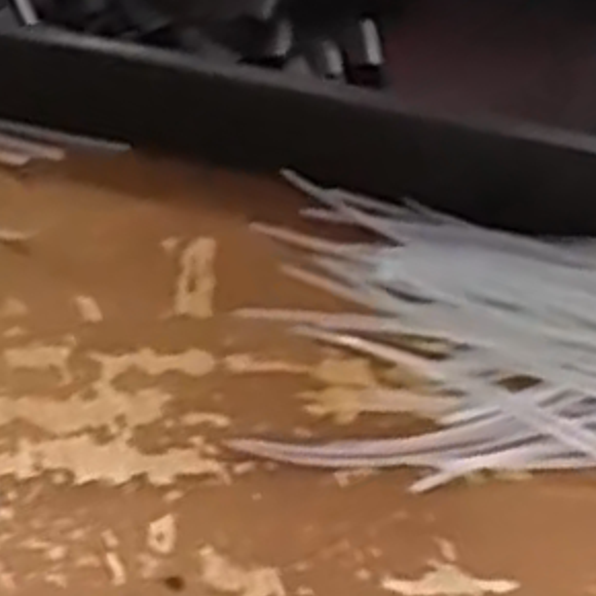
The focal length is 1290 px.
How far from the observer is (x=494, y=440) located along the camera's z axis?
18.60 inches

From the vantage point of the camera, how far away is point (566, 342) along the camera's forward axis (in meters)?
0.496

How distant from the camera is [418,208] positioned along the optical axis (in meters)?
0.532

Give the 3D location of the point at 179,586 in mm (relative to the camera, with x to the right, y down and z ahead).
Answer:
(-40, 96, 431)

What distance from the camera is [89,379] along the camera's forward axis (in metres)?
0.481

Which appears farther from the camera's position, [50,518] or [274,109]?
[274,109]

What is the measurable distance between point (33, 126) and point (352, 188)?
0.144 meters

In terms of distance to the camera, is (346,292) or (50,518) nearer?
(50,518)

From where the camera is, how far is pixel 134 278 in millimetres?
512

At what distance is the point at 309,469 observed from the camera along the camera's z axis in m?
0.465

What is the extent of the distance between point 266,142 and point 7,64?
0.117 metres

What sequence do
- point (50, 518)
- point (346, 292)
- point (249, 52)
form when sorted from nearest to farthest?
point (50, 518)
point (346, 292)
point (249, 52)

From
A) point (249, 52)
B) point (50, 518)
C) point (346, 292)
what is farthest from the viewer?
point (249, 52)

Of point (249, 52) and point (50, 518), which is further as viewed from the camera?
point (249, 52)

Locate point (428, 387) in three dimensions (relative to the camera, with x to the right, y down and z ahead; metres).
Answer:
(0.048, 0.033, 0.484)

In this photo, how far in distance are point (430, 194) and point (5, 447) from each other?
0.655 ft

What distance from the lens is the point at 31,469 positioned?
0.453 m

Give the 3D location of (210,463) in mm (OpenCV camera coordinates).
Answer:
(-32, 59, 463)

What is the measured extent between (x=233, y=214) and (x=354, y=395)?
0.324ft

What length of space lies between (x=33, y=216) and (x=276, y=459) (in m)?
0.149

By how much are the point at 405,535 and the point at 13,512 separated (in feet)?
0.445

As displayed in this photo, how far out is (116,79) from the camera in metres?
0.538

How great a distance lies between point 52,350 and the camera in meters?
0.487
